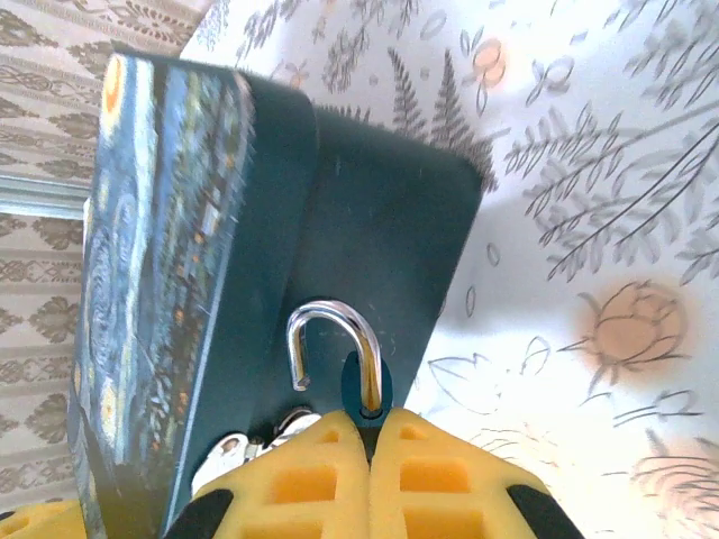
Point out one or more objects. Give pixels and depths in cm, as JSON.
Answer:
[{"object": "small dark metal padlock", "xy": [362, 391], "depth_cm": 9.4}]

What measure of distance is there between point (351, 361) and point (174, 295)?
43 millimetres

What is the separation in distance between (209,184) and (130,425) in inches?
3.14

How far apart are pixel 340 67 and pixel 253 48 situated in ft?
0.286

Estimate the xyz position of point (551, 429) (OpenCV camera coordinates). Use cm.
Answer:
(4.7, 4.0, 10.9)

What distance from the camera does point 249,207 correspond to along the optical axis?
8.0 cm

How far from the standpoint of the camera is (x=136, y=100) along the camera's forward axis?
5.08 inches

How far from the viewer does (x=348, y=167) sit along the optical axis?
0.092 metres

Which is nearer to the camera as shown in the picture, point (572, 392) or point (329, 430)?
point (329, 430)

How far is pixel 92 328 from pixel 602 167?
0.180m

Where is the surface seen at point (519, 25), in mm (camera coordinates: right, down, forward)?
(43, -67, 119)

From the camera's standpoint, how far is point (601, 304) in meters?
0.101

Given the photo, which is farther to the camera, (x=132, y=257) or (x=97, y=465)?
(x=97, y=465)

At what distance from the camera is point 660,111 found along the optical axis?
0.094m

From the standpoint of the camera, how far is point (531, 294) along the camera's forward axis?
0.374ft

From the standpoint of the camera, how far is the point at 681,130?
9.0 centimetres

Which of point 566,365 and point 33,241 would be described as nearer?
point 566,365

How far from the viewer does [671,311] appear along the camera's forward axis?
9.1cm
